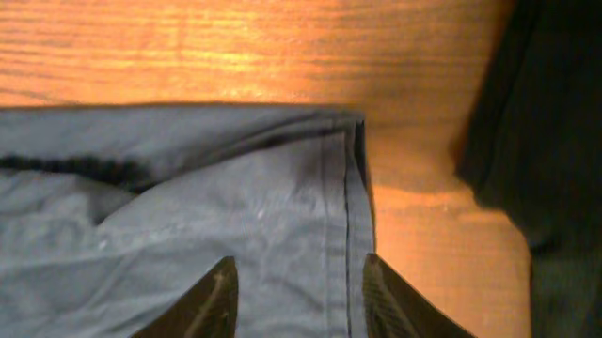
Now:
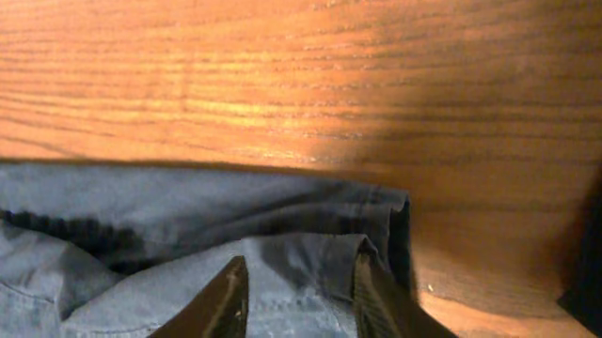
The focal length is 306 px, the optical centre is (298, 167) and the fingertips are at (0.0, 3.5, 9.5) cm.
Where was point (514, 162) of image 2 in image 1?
[429, 93]
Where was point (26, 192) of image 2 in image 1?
[15, 137]
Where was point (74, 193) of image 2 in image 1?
[70, 135]
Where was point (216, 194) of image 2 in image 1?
[215, 126]
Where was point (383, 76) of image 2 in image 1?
[344, 33]
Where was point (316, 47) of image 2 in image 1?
[293, 10]
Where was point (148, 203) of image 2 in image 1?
[150, 138]
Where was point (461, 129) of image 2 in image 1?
[396, 71]
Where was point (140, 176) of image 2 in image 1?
[142, 116]
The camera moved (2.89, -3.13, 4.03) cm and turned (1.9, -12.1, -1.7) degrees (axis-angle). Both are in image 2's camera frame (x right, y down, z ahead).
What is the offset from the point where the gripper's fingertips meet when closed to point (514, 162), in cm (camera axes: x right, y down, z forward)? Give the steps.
Match in image 1: (429, 93)
Lens distortion: small
With the camera's turn undone = (429, 93) rotated by (-1.9, 12.1, 1.7) degrees = (515, 100)
Shift in y = 100 - 162 = -62 px
Pixels from centre = 100 - 167 = -67 px
Depth = (focal length * move down - pixels from centre * move ahead) / shift = (306 * (-3.13) - (-67) * 4.03) / (-62) = (-957.78 - (-270.01)) / (-62) = -687.77 / (-62) = 11.1 cm
Right of the camera = (x - centre x) * depth / focal length = (514 - 298) * 11.1 / 306 = 7.8 cm
Down from the camera = (y - centre y) * depth / focal length = (162 - 167) * 11.1 / 306 = -0.2 cm
Offset = (right, down, depth) - fingertips = (7.8, -0.2, 11.1) - (0.0, 3.5, 9.5) = (7.8, -3.7, 1.6) cm
Is that point where the fingertips would close? no
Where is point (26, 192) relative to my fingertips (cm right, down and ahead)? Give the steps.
Match in image 1: (15, 137)
Lens distortion: small
With the camera's turn undone = (15, 137) rotated by (-1.9, 12.1, 1.7) degrees = (118, 145)
Shift in x = 118 - 26 = 92 px
Pixels from centre = 118 - 298 = -180 px
Depth = (focal length * move right - pixels from centre * move ahead) / shift = (306 * 2.89 - (-180) * 4.03) / 92 = (884.34 - (-725.4)) / 92 = 1609.74 / 92 = 17.5 cm
Right of the camera: about -15.7 cm
Down from the camera: about 1.5 cm
Offset = (right, down, depth) - fingertips = (-15.7, 1.5, 17.5) - (0.0, 3.5, 9.5) = (-15.7, -2.0, 8.0) cm
Is that point where the fingertips would close? no
